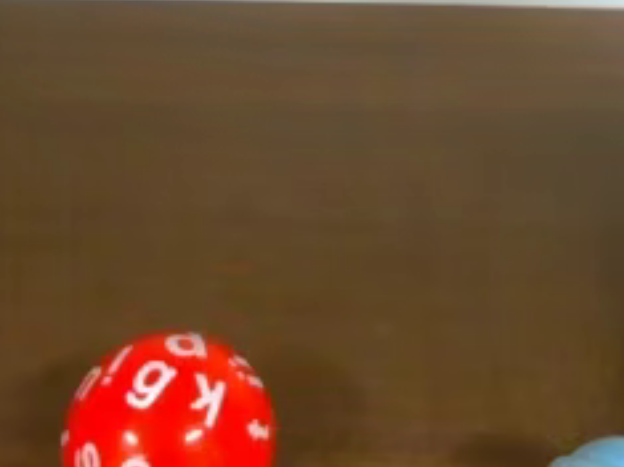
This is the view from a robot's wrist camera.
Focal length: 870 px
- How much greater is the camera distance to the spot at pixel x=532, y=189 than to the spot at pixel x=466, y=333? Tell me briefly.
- Looks like 77 mm.
